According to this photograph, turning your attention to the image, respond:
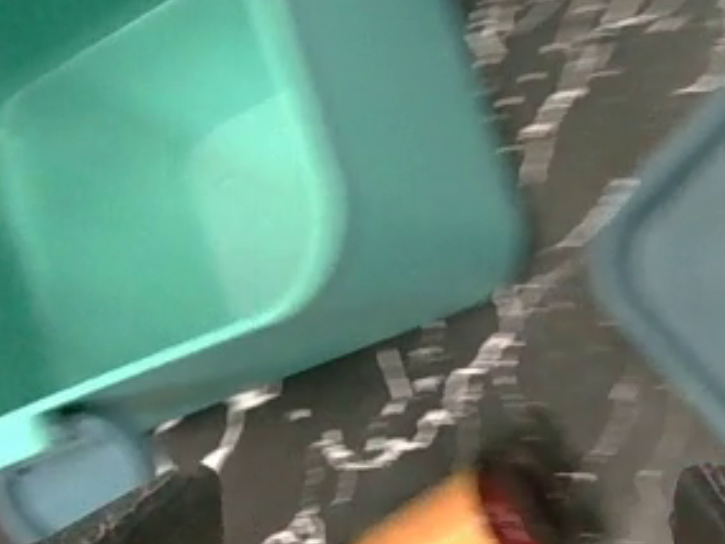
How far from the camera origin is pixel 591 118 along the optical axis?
0.305 meters

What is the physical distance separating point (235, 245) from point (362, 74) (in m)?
0.139

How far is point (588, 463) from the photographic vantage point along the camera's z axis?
30.2 centimetres

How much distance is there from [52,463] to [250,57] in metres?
0.166

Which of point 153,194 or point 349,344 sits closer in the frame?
point 349,344

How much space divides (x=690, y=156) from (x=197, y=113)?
184 millimetres

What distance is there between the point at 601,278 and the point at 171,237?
174mm

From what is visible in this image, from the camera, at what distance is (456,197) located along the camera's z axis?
27.0 cm

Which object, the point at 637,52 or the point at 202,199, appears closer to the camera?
the point at 637,52

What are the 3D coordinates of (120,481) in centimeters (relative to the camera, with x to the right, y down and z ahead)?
(-6.1, 5.3, 25.9)

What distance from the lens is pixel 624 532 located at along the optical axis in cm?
29.6

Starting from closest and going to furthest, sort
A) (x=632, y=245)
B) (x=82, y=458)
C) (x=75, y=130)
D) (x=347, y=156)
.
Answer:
1. (x=347, y=156)
2. (x=82, y=458)
3. (x=632, y=245)
4. (x=75, y=130)

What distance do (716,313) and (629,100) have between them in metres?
0.069

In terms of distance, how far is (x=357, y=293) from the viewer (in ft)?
0.761

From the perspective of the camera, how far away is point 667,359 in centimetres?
26.4

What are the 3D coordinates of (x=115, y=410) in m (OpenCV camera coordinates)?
(-0.062, 0.036, 0.264)

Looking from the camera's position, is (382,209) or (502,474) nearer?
(382,209)

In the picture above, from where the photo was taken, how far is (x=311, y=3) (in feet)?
0.759

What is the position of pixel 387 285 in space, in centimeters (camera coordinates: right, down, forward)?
(0.7, 0.4, 24.4)

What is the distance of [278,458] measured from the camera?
1.186 ft

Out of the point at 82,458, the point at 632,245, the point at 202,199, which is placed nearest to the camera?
the point at 82,458

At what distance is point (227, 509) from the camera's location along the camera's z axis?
373 mm

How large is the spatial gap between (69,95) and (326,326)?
199mm
